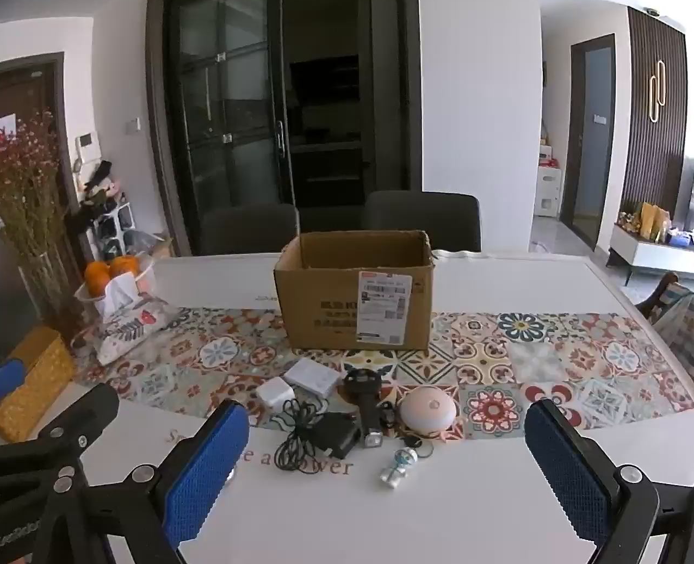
Operator: Who is nearer to the camera, pixel (x=273, y=476) or pixel (x=336, y=47)? Tell me briefly.
Robot: Pixel (x=273, y=476), I think.
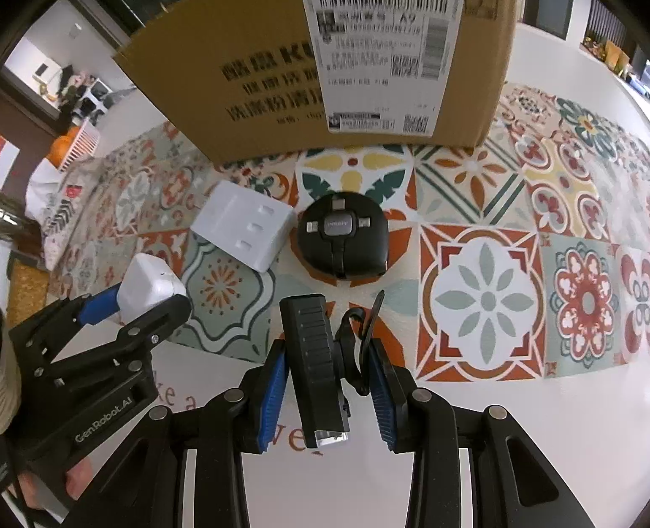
Operator: Who is nearer to the camera, pixel (x=466, y=126) or pixel (x=419, y=147)? Tell me briefly.
Robot: Pixel (x=466, y=126), I think.
